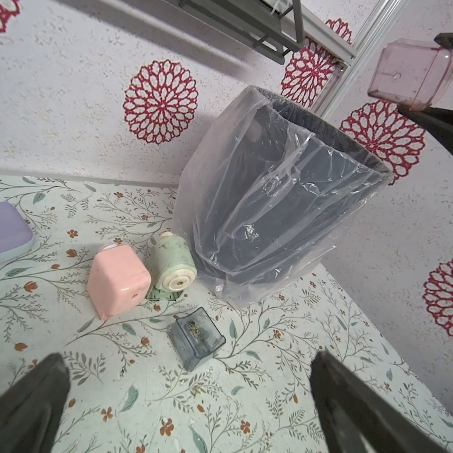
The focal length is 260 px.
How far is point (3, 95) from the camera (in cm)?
42.2
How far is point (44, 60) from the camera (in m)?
0.41
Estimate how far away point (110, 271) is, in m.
0.31
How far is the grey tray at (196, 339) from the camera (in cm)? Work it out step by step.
True span ~ 6.9 cm
Edges: (176, 350), (213, 323)
Apparent span = sqrt((213 - 176)**2 + (350 - 323)**2) = 46 px
Distance from the camera = focal length * true span / apparent span = 260 * 6.9 / 46 = 39.0 cm
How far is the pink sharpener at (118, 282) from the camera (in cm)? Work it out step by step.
True span ~ 8.0 cm
Edges: (101, 248), (131, 308)
Apparent span = sqrt((131 - 101)**2 + (308 - 248)**2) = 67 px
Distance from the camera = focal length * true span / apparent span = 260 * 8.0 / 67 = 31.0 cm
